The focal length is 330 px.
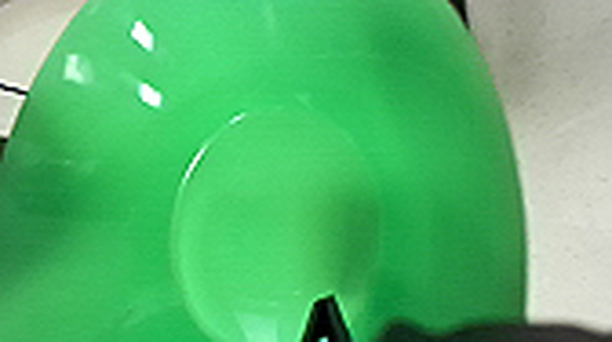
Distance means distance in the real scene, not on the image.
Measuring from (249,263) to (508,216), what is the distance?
0.447 ft

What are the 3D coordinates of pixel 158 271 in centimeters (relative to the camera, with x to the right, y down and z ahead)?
(-8.7, 6.0, 19.6)

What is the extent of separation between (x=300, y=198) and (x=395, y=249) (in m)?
0.06

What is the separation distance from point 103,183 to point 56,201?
0.03m

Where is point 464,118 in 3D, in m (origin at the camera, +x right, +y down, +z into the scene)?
(0.049, -0.016, 0.101)

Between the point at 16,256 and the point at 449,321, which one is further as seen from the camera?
the point at 16,256

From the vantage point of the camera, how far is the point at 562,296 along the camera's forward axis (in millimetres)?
585

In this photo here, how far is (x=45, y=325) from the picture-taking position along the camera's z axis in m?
0.18

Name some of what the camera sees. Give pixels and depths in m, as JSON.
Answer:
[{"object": "lime green bowl", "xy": [264, 183], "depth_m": 0.187}]

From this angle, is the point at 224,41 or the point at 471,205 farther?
the point at 224,41

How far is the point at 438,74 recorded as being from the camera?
0.339 feet

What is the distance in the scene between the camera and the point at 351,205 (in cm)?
16.3

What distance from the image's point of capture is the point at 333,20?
127 millimetres

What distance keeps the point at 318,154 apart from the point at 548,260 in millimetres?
629

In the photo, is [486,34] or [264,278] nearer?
[264,278]

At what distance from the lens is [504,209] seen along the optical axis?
0.10 meters

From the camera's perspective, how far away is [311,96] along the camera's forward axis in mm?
158

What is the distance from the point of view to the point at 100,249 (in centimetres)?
18.9
